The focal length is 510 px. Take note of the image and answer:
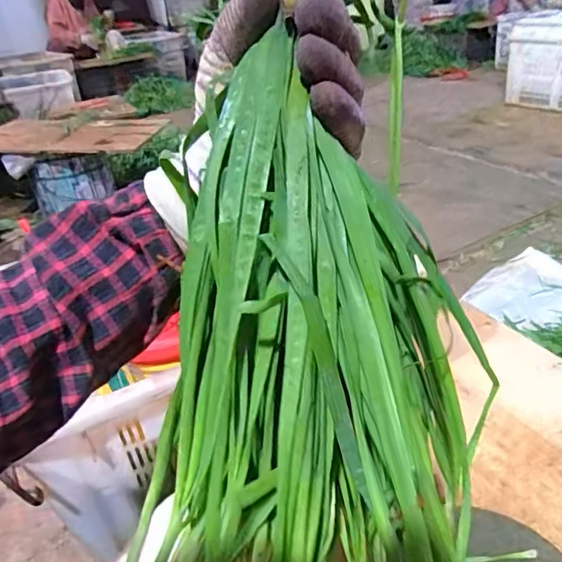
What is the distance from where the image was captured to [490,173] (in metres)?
1.890

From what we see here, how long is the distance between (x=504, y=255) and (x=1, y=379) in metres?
1.386

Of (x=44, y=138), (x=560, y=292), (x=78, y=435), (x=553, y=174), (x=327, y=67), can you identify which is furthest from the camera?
(x=553, y=174)

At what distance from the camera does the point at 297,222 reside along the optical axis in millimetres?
240

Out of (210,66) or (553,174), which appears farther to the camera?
(553,174)

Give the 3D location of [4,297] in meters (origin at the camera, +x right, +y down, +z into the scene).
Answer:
(-0.154, 0.011, 0.297)

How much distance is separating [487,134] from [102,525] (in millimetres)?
2164

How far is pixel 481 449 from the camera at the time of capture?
1.936ft

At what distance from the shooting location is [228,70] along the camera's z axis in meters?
0.283

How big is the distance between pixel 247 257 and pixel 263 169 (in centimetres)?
4.2

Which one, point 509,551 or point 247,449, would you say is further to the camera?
point 509,551

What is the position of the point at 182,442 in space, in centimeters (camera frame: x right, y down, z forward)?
(-5.2, 8.8, 27.2)

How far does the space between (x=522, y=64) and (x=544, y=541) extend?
2.354 metres

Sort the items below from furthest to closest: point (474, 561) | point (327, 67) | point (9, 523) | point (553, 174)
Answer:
point (553, 174) → point (9, 523) → point (474, 561) → point (327, 67)

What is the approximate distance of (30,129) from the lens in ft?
5.649

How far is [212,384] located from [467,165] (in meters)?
1.950

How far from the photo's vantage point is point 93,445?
59.8 cm

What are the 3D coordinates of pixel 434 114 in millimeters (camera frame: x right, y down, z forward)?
(773, -809, 2569)

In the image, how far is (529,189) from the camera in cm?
174.3

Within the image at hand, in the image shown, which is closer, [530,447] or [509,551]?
[509,551]

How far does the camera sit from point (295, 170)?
0.801 feet

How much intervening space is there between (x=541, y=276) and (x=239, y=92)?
3.875 ft

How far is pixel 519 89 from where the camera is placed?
7.809ft
